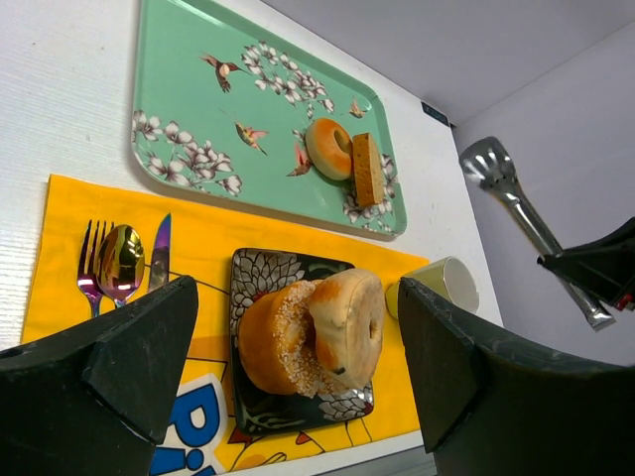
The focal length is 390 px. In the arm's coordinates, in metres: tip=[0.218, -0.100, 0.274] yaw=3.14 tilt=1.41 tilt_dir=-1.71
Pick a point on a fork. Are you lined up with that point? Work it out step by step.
Fork: at (86, 282)
Going straight down, the gripper lands at: (108, 369)
Gap right in the picture ≈ -0.035 m
Gap up in the picture ≈ 0.070 m
Picture right, in the arm's axes = (cos(yaw), sin(yaw)) = (cos(3.14), sin(3.14)) = (-1.000, 0.002)
Picture up, in the arm's axes = (-sin(yaw), cos(yaw)) = (-0.002, -1.000)
Move = gap right × picture right + gap up × picture up = -0.035 × (-1.000, 0.002) + 0.070 × (-0.002, -1.000) = (0.035, -0.070) m
Goal = tip + move = (0.218, -0.100) + (0.035, -0.070) = (0.253, -0.170) m
Length of the move = √(0.035² + (-0.070)²) = 0.078 m
Lined up (within 0.02 m)? 0.078 ≥ 0.02, so no
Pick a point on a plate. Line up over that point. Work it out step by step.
Plate: at (219, 129)
Going straight down, the gripper lands at: (108, 369)
Gap right in the picture ≈ 0.063 m
Gap up in the picture ≈ 0.299 m
Picture right, in the arm's axes = (cos(yaw), sin(yaw)) = (cos(3.14), sin(3.14)) = (-1.000, 0.002)
Picture up, in the arm's axes = (-sin(yaw), cos(yaw)) = (-0.002, -1.000)
Move = gap right × picture right + gap up × picture up = 0.063 × (-1.000, 0.002) + 0.299 × (-0.002, -1.000) = (-0.064, -0.299) m
Goal = tip + move = (0.218, -0.100) + (-0.064, -0.299) = (0.154, -0.399) m
Length of the move = √((-0.064)² + (-0.299)²) = 0.306 m
Already lined up (within 0.02 m)? 0.306 ≥ 0.02, so no
